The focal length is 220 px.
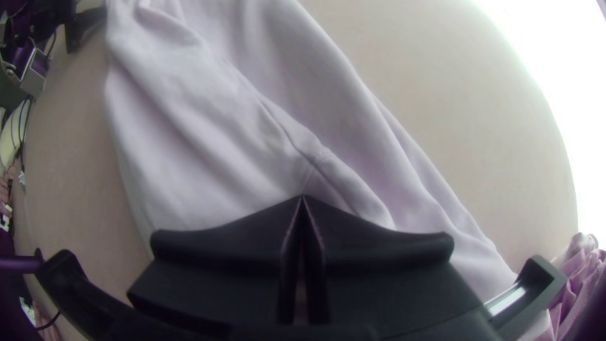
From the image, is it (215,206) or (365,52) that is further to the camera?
(365,52)

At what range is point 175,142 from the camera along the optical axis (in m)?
0.114

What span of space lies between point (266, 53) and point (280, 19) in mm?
29

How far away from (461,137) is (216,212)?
0.164 m

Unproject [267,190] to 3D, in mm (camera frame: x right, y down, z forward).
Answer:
(-19, 24, 110)

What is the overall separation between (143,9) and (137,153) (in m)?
0.143

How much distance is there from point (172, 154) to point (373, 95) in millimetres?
129

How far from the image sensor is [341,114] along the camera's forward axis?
0.391ft

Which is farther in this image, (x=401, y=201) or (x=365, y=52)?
(x=365, y=52)

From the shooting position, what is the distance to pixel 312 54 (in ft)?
0.412

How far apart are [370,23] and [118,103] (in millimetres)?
202

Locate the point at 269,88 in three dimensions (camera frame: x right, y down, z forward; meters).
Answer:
(-0.020, -0.033, 0.124)

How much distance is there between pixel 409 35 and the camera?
141 mm

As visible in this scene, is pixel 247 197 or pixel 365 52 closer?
pixel 247 197

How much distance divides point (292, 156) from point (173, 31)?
5.28 inches

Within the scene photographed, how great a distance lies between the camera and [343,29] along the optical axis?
0.141 meters

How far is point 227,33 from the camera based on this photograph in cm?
13.1

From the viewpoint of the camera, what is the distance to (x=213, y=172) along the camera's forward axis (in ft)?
0.365

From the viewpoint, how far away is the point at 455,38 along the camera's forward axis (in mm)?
142

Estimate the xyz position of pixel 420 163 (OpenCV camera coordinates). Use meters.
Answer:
(0.070, 0.011, 0.117)

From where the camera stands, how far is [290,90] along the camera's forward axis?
4.90 inches
